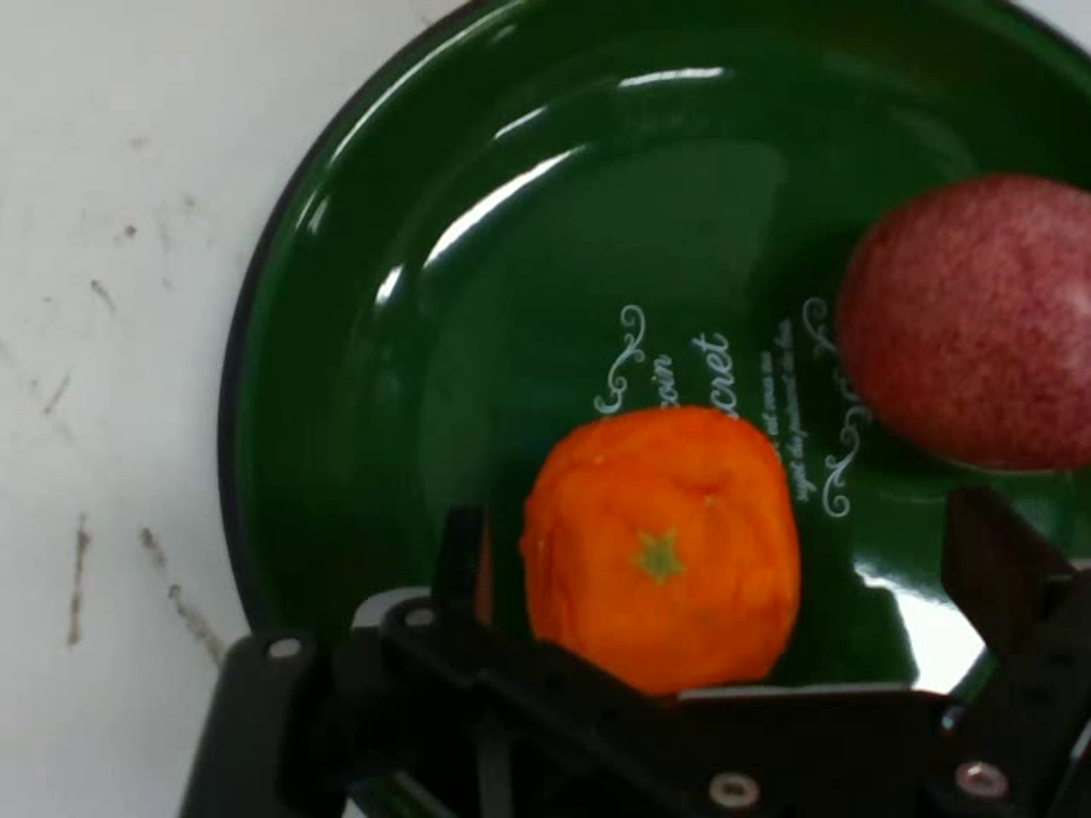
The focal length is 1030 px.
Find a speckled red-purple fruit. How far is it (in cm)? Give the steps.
Pixel: (964, 307)
Edges: (964, 183), (964, 462)
Apparent size = 462 - 183 = 279 px
Physical size ≈ 5.3 cm
Depth = focal length * physical size / apparent size = 1030 * 5.3 / 279 = 19.6 cm
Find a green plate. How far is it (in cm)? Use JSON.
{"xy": [582, 212], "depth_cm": 24.3}
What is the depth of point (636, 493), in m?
0.182
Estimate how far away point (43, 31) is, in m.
0.268
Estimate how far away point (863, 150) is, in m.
0.243
